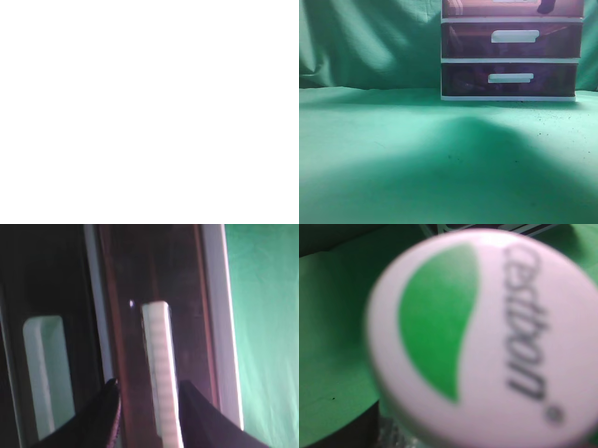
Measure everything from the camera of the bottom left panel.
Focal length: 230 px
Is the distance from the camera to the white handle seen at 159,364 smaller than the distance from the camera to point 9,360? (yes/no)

Yes

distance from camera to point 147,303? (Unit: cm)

~17.0 centimeters

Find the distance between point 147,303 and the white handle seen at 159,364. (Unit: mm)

~49 millimeters

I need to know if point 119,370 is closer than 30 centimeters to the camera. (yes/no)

Yes

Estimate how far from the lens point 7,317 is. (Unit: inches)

~7.8 inches

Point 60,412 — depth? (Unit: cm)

~17.2 centimeters

